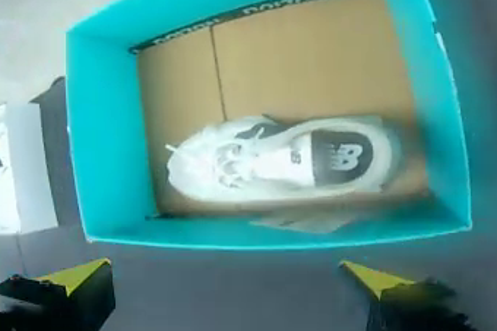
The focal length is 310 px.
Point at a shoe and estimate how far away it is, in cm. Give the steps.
Position in the image: (253, 158)
Opposite edges: (284, 125), (286, 200)
Apparent size = √((286 - 284)² + (200 - 125)²) = 75 px
Real size ≈ 7.7 cm
Distance = focal length × real size / apparent size = 310 × 7.7 / 75 = 31.8 cm
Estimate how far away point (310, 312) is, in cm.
38.8
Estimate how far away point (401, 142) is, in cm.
33.1
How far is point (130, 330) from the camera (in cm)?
53.8
